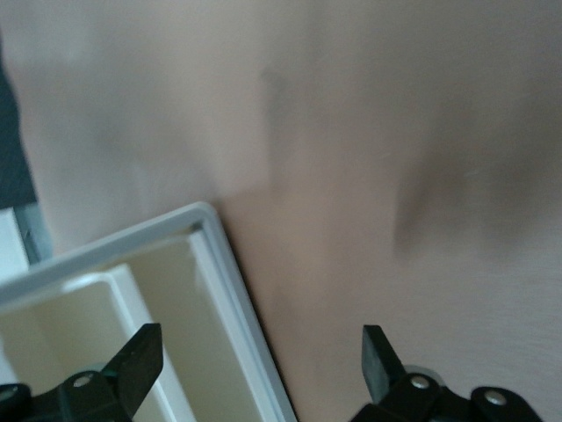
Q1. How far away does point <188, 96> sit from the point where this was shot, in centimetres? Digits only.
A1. 26.0

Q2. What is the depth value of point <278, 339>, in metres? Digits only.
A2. 0.278

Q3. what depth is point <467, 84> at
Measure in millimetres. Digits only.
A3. 145

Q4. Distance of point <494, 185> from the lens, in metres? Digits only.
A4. 0.149

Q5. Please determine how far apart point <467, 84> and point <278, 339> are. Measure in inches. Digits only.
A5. 8.8

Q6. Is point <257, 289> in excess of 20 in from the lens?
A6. no

